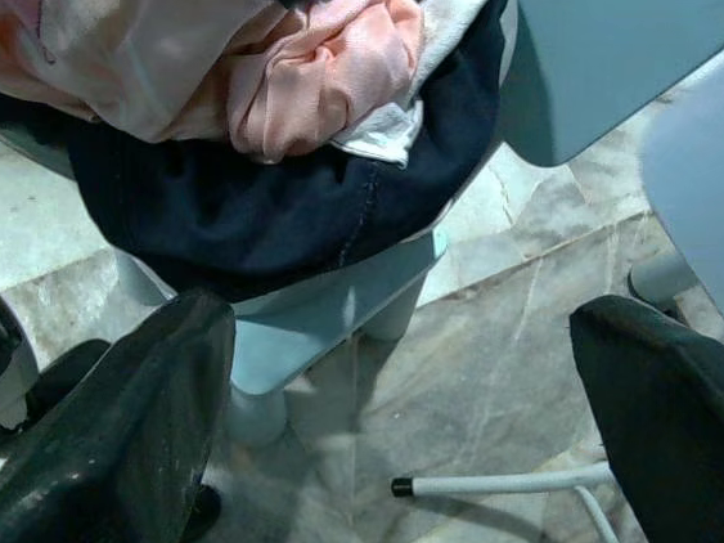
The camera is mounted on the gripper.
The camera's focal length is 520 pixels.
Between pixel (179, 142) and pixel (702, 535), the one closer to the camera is pixel (702, 535).
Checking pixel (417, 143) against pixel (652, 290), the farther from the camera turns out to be pixel (652, 290).
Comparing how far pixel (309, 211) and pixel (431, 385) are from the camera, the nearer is pixel (309, 211).
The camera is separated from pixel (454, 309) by 86.5 centimeters.
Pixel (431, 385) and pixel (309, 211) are 65.9 centimeters apart.
